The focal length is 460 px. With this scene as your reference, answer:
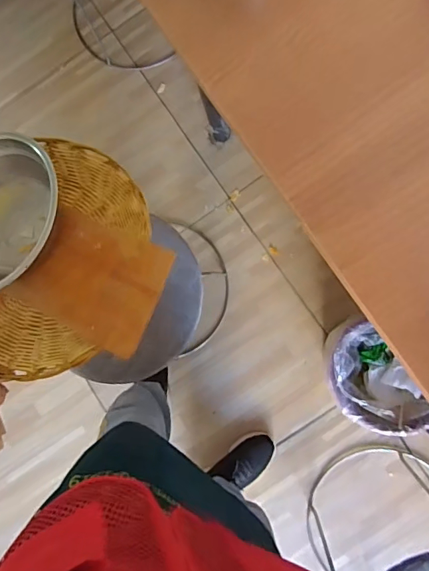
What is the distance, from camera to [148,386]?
108.2 centimetres

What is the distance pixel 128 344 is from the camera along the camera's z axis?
15.09 inches

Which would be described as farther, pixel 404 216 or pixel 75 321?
pixel 404 216

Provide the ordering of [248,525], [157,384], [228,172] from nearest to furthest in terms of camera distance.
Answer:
[248,525], [157,384], [228,172]

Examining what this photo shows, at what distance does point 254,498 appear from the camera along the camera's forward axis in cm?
118.3

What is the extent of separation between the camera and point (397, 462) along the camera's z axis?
46.65 inches

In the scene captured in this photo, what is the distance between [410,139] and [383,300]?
6.76 inches

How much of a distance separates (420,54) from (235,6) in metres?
0.21

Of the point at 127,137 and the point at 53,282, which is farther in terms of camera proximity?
the point at 127,137

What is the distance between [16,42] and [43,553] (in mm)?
1275

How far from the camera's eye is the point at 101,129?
123.2 centimetres

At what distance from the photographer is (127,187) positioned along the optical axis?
0.42 m

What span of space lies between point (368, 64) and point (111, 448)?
642 mm

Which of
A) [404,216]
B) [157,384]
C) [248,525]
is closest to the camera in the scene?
[404,216]

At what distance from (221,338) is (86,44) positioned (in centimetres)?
89.2

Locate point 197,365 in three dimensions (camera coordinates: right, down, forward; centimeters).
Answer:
(-4.6, 20.5, 122.1)

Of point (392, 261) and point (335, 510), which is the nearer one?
point (392, 261)

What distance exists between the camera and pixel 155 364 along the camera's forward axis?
2.702 ft

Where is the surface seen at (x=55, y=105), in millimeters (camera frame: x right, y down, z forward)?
(-452, -511, 1237)

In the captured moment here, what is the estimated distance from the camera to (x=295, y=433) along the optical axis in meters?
1.21

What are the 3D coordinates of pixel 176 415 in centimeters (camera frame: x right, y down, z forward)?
(-10.1, 33.2, 121.7)

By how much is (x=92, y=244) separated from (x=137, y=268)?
0.05 m

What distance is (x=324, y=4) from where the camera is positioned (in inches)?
18.92
